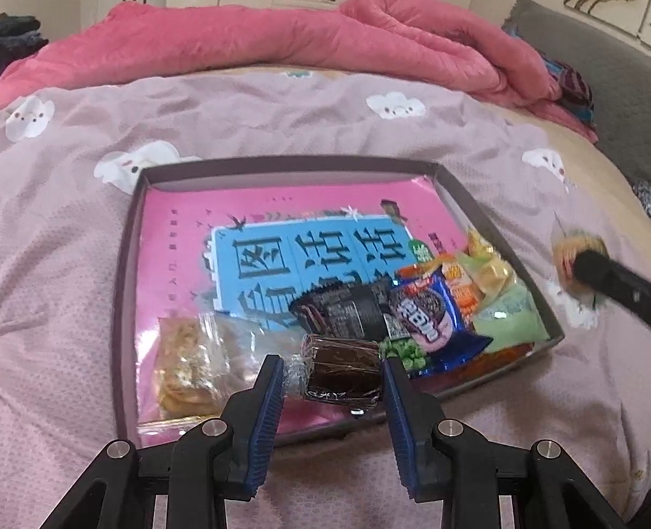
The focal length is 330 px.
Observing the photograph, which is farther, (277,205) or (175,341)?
(277,205)

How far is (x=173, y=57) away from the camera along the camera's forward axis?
482 millimetres

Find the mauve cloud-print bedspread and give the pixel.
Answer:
[49, 246]

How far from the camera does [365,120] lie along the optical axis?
407 millimetres

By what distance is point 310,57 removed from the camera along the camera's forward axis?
61.9cm

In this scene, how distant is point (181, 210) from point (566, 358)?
0.351 m

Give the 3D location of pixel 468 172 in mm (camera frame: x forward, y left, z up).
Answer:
(369, -175, 115)

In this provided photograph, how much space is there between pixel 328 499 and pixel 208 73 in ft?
2.199

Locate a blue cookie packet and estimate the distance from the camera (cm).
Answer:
[424, 319], 18.7 cm

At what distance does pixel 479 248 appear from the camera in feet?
0.819

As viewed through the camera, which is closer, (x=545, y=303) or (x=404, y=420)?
(x=404, y=420)

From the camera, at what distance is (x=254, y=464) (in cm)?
6.7

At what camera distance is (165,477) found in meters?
0.060

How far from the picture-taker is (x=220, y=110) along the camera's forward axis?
0.374 m

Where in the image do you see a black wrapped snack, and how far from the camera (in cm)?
[343,312], 17.1 cm

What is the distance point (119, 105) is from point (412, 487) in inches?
18.35

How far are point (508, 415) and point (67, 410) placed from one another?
0.282 meters

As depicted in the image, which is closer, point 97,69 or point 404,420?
point 404,420

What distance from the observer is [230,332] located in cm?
15.3

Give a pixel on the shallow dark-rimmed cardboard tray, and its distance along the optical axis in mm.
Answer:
(127, 288), 185 mm

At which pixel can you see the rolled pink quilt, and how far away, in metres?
[343, 41], 0.605 metres

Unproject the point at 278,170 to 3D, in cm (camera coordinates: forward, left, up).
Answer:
(29.4, 4.4, 8.6)

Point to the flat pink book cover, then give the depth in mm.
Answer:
[172, 234], 236 mm
